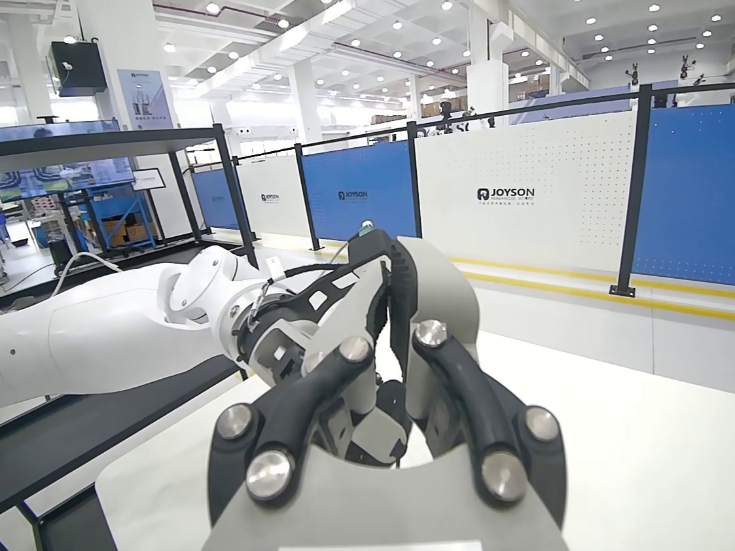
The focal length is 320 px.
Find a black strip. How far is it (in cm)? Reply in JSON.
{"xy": [644, 105], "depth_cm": 144.3}
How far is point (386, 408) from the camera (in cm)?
18.9
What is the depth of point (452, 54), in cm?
590.4
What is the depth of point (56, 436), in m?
0.652
